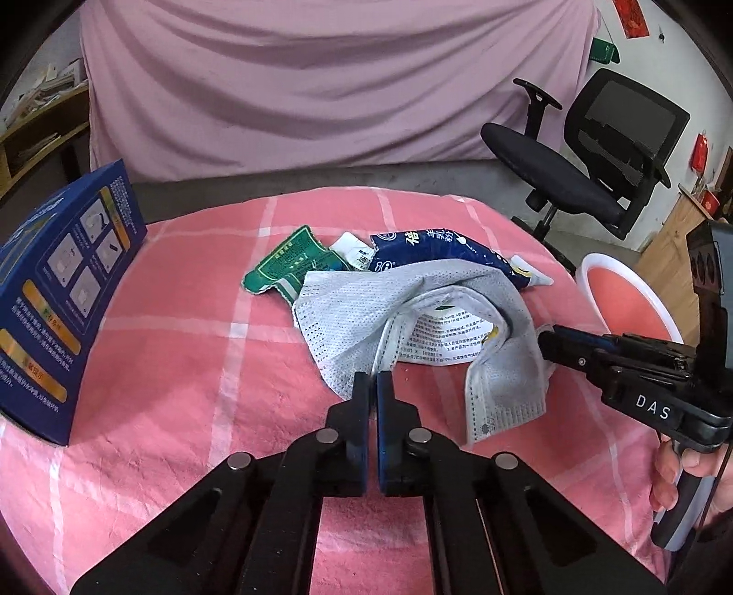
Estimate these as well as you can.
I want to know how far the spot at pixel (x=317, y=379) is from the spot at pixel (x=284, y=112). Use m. Approximately 0.898 meters.
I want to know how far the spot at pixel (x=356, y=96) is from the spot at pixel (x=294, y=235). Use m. Approximately 0.815 meters.
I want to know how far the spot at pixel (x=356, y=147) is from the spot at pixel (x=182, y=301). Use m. Approximately 0.891 meters.
